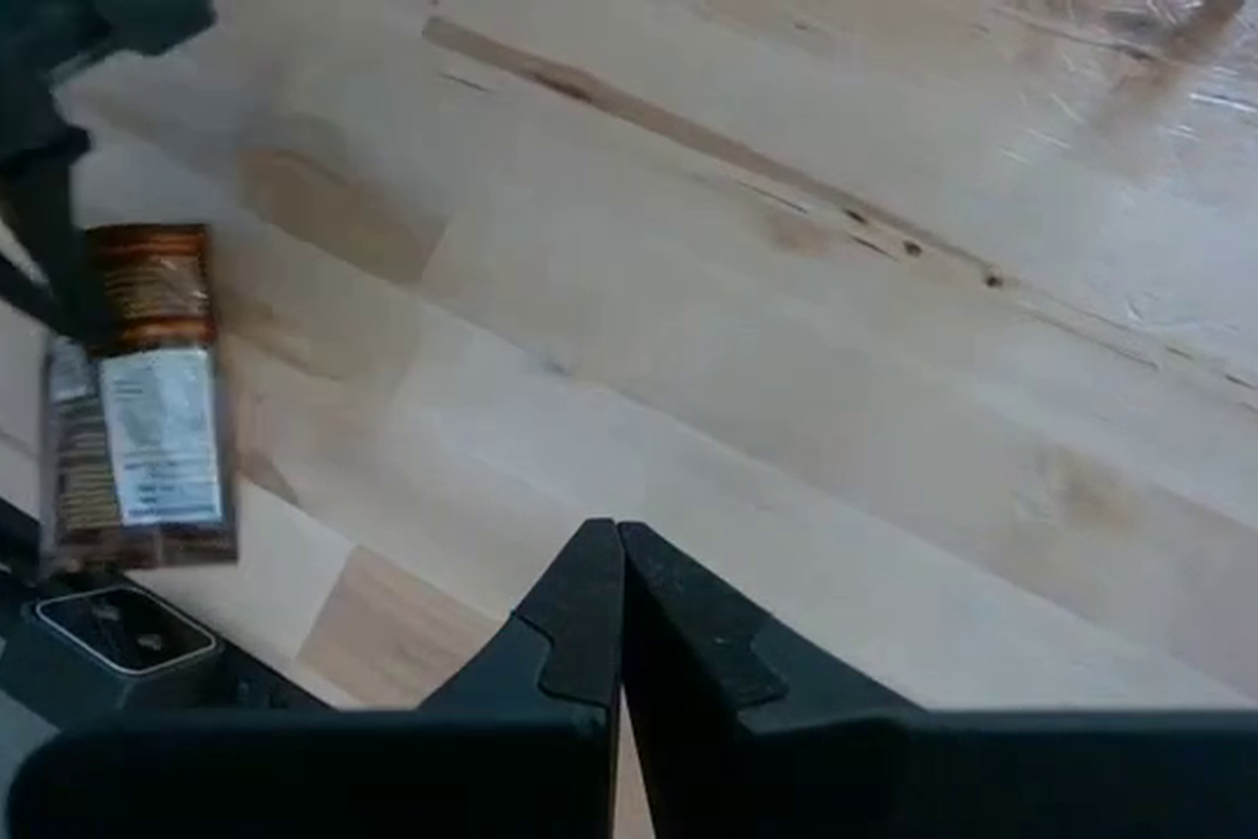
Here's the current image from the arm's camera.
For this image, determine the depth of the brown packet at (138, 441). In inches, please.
10.5in

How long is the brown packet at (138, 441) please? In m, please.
0.125m

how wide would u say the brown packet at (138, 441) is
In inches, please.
2.7in

